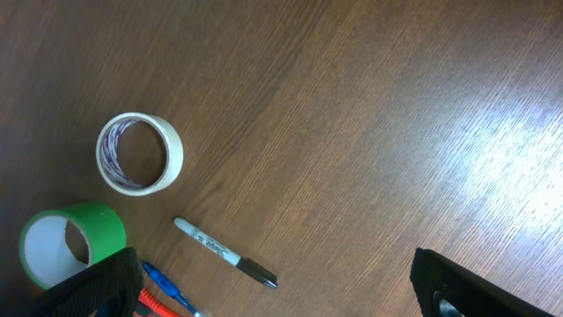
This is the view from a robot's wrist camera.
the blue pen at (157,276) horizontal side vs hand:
left
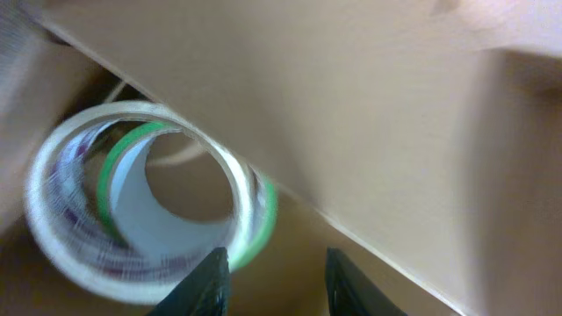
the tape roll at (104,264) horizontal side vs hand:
left
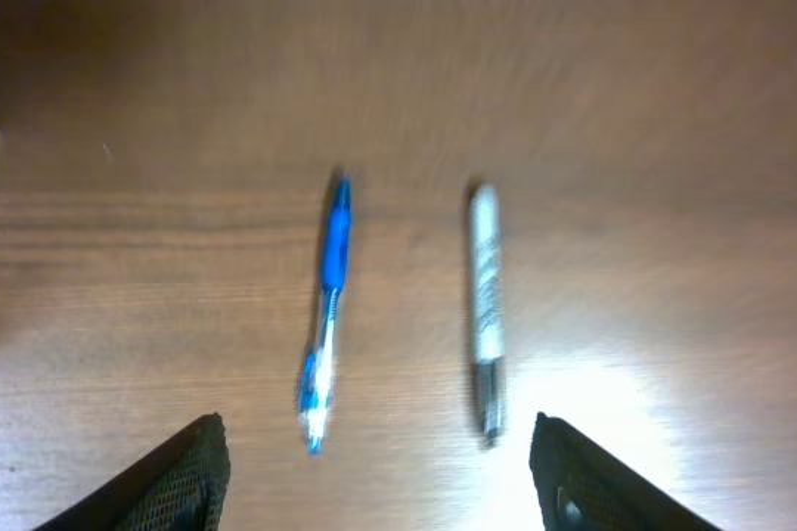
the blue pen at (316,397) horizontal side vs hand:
left
